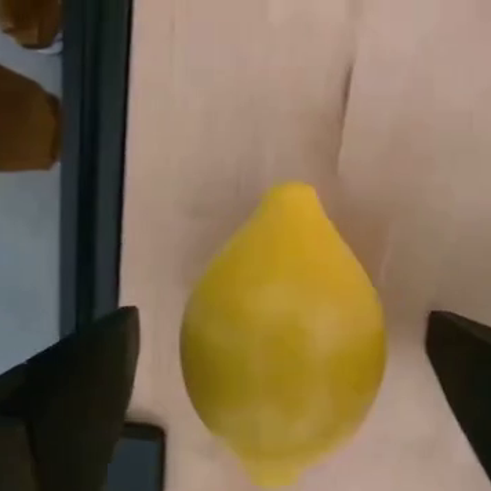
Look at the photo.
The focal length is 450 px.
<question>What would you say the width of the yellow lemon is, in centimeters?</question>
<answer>4.5 cm</answer>
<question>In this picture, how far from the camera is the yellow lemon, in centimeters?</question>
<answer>8.4 cm</answer>
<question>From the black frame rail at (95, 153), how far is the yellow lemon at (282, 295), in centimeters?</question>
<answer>6.6 cm</answer>
